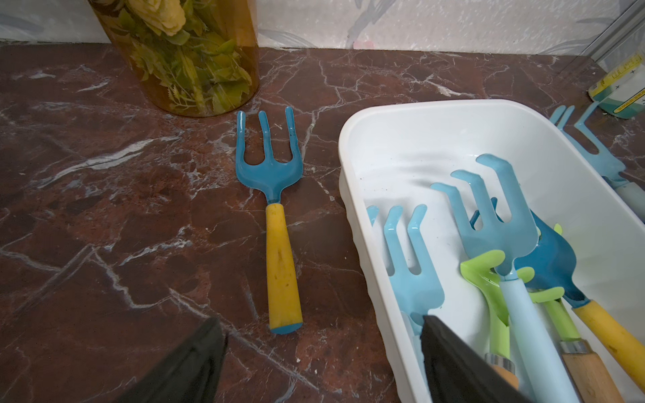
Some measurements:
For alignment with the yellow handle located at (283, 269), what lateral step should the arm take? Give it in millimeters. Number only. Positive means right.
-31

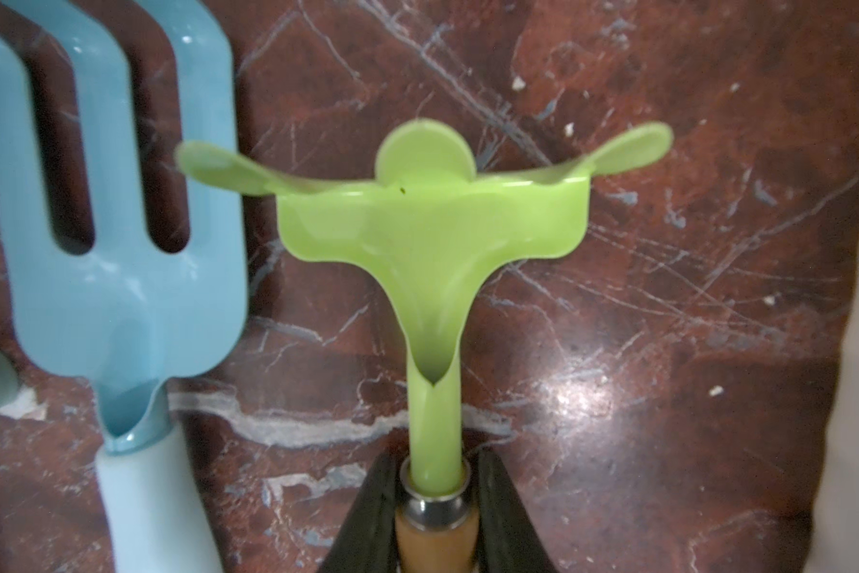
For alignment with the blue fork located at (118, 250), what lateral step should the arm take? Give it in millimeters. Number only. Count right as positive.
-81

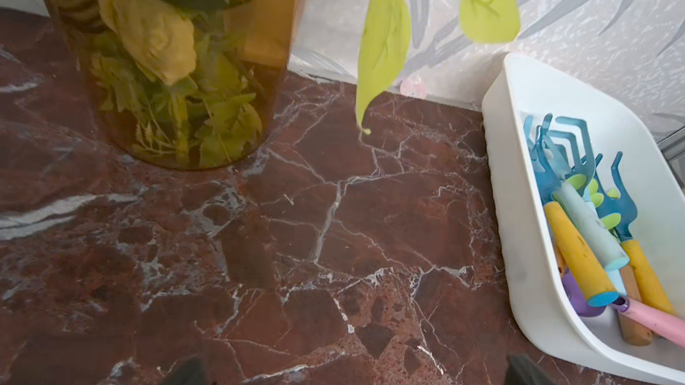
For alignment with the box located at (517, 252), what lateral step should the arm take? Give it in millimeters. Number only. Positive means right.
150

